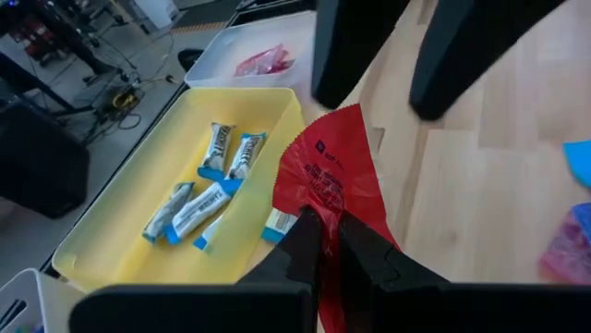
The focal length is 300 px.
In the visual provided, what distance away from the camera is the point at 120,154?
91.90 inches

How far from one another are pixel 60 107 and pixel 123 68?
0.730 meters

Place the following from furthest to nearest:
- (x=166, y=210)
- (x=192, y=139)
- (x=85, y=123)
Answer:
(x=85, y=123) → (x=192, y=139) → (x=166, y=210)

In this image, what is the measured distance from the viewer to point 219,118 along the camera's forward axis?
415 millimetres

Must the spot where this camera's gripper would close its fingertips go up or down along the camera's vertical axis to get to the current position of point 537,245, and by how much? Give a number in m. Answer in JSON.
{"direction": "down", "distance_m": 0.034}

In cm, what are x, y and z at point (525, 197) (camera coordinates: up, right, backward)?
(-2.2, 17.5, -22.8)

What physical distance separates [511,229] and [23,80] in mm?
3720

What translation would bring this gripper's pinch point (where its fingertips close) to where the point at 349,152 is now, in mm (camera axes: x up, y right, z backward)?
(25, 8, 6)

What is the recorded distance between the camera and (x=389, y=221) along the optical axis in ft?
0.849

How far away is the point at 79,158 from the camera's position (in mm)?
2338

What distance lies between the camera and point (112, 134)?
2584 millimetres

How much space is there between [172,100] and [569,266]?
1.770 ft

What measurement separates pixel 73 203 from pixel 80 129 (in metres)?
1.177

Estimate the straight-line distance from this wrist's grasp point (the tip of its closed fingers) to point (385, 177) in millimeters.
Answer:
191

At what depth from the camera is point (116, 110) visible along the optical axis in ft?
9.327

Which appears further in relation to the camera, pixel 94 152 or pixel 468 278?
pixel 94 152

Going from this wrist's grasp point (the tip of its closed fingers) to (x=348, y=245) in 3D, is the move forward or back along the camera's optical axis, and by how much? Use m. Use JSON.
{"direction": "back", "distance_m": 0.033}

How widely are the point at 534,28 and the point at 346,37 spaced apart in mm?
341

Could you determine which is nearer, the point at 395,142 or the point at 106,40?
the point at 395,142

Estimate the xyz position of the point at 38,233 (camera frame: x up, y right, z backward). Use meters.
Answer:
(-0.428, -1.736, -1.978)

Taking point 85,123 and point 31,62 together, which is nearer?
point 85,123

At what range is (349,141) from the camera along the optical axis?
0.340 ft

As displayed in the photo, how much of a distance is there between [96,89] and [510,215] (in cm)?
389.3

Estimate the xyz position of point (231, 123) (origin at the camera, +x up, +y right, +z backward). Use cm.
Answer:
(6.3, -9.2, -41.2)

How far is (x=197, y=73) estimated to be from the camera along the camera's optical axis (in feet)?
1.428

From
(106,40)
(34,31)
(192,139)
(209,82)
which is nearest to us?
(209,82)

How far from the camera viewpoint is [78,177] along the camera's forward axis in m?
2.177
